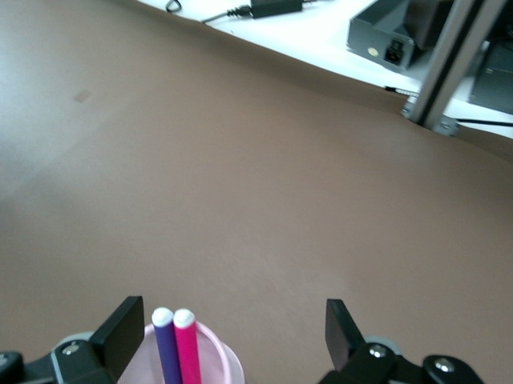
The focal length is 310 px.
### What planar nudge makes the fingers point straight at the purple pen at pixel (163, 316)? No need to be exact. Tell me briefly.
Adjust 6 centimeters to the left and 3 centimeters down.

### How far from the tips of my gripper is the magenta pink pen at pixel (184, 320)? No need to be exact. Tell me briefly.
Looks like 7 centimeters.

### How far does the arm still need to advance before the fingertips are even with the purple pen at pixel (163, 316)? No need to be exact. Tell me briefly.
About 5 centimeters.

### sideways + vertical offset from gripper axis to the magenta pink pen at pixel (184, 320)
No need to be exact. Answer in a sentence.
It's 4 centimeters to the left and 4 centimeters down in the gripper's frame.

